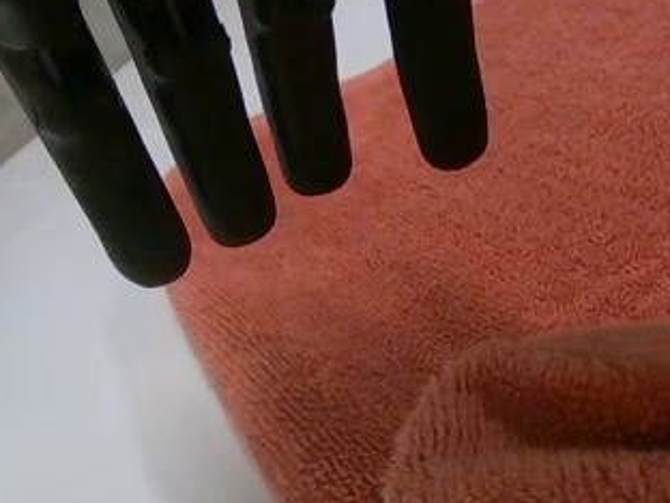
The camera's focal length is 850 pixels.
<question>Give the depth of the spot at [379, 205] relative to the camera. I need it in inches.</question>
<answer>11.8</answer>
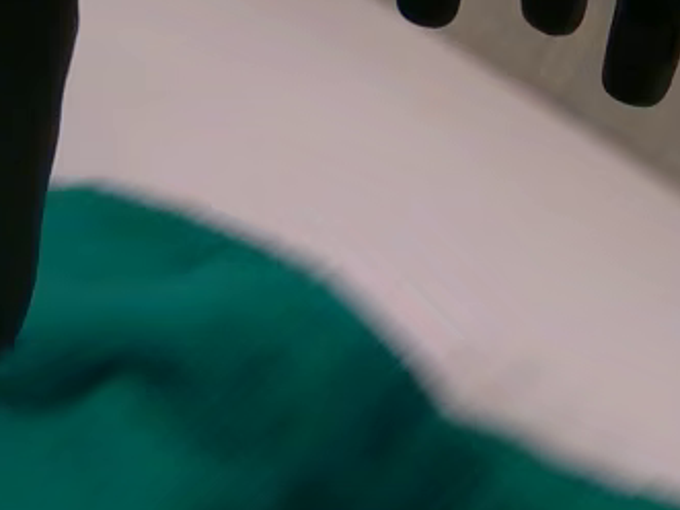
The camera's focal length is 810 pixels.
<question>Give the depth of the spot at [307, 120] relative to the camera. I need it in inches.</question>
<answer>20.0</answer>
